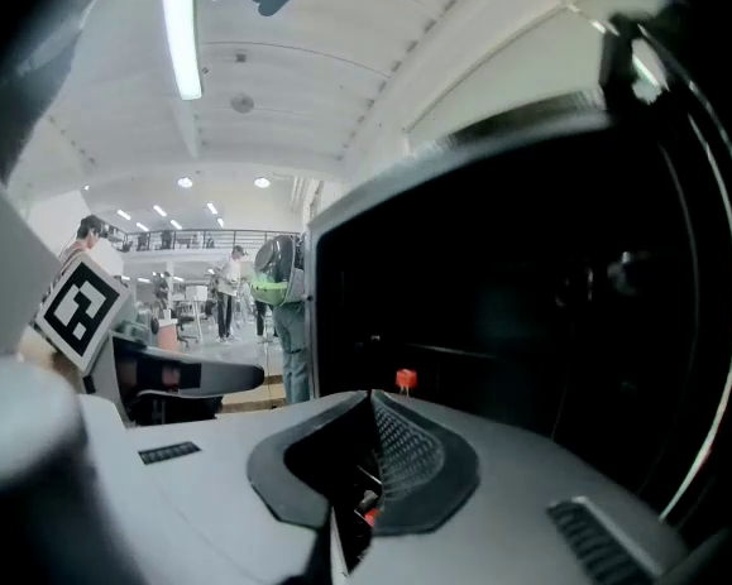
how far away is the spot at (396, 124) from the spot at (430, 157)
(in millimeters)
2051

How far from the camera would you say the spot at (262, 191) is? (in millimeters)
5813

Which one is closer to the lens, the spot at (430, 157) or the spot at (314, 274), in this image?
spot at (430, 157)

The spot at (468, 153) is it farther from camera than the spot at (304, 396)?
No.

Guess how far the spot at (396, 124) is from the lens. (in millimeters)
1493

